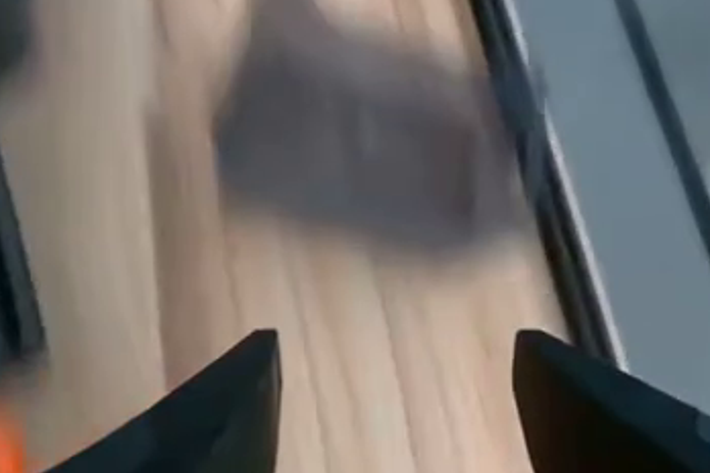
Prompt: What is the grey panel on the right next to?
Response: The grey panel is next to the light wood-grain surface, with a dark edge between them.

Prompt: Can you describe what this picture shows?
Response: A blurry close-up from a gripper camera shows two dark gripper fingers over a light wood-grain surface, with a blurred dark grey shape above them and a grey panel with a dark edge on the right.

Prompt: lateral offset of the point at (349,137) from the end effector's fingertips.
Response: 7 mm to the left.

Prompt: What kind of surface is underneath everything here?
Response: A light wood-grain surface

